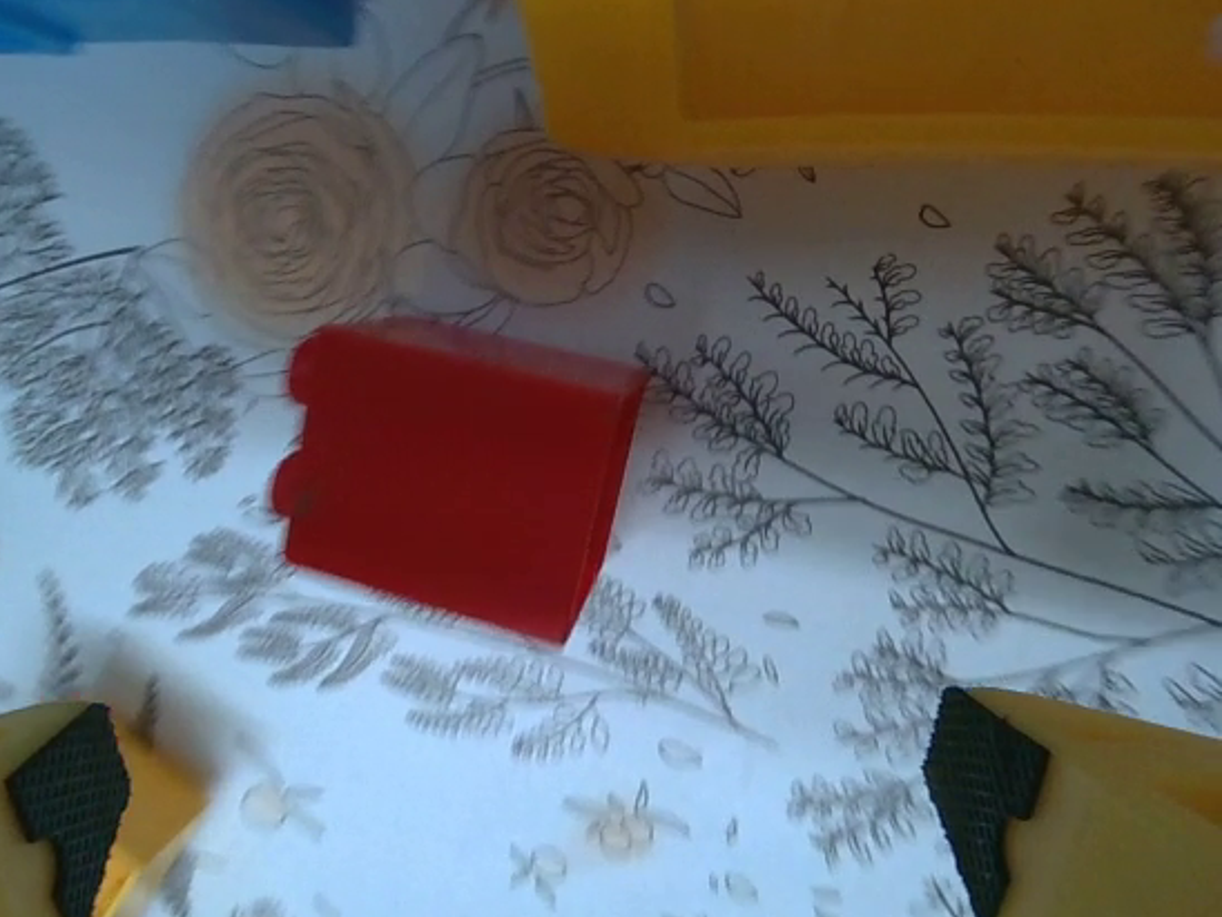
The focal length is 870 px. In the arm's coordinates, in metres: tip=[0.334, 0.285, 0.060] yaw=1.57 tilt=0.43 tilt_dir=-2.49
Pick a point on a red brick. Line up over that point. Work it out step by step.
Red brick: pixel (453, 476)
Spot straight below the gripper: (597, 608)
Offset right in the picture ≈ -0.011 m
Offset up in the picture ≈ 0.026 m
Picture right, in the arm's axes = (cos(yaw), sin(yaw)) = (cos(1.57), sin(1.57)) = (0.001, 1.000)
Picture up, in the arm's axes = (-sin(yaw), cos(yaw)) = (-1.000, 0.001)
Move = offset right × picture right + offset up × picture up = -0.011 × (0.001, 1.000) + 0.026 × (-1.000, 0.001) = (-0.026, -0.011) m
New position = tip + move = (0.334, 0.285) + (-0.026, -0.011) = (0.308, 0.274) m
Length of the move = √((-0.026)² + (-0.011)²) = 0.028 m
Lined up already (within 0.02 m)? 0.028 ≥ 0.02, so no
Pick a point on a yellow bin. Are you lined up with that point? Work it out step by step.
Yellow bin: pixel (866, 5)
Spot straight below the gripper: (597, 608)
Offset right in the picture ≈ 0.032 m
Offset up in the picture ≈ 0.071 m
Picture right, in the arm's axes = (cos(yaw), sin(yaw)) = (cos(1.57), sin(1.57)) = (0.001, 1.000)
Picture up, in the arm's axes = (-sin(yaw), cos(yaw)) = (-1.000, 0.001)
Move = offset right × picture right + offset up × picture up = 0.032 × (0.001, 1.000) + 0.071 × (-1.000, 0.001) = (-0.071, 0.032) m
New position = tip + move = (0.334, 0.285) + (-0.071, 0.032) = (0.263, 0.317) m
Length of the move = √((-0.071)² + 0.032²) = 0.078 m
Lined up (within 0.02 m)? 0.078 ≥ 0.02, so no
